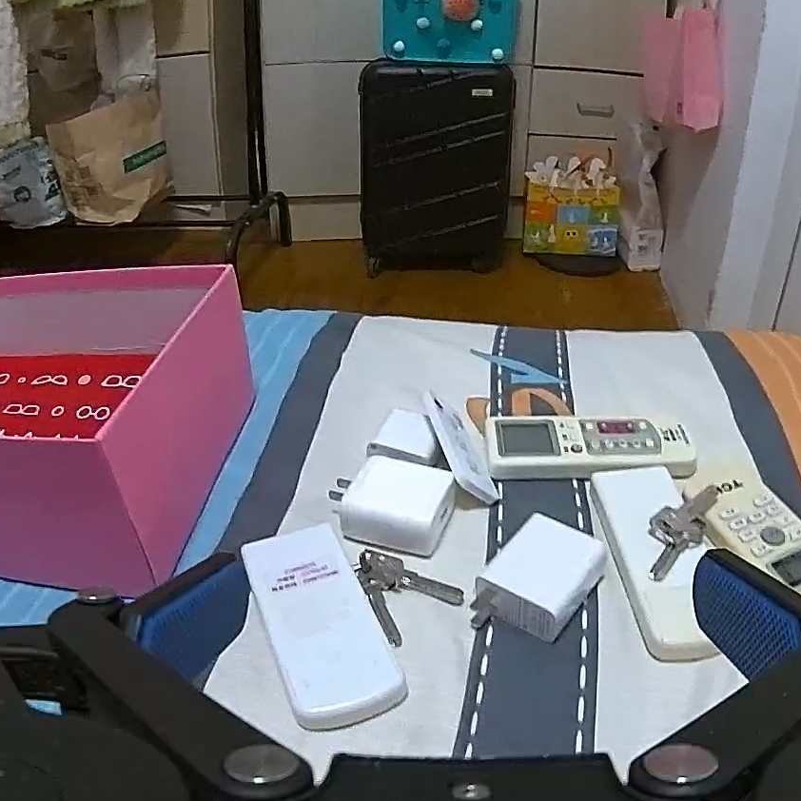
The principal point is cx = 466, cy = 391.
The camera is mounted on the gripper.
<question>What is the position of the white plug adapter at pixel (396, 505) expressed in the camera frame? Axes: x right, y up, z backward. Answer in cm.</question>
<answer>(-4.1, -5.3, -37.4)</answer>
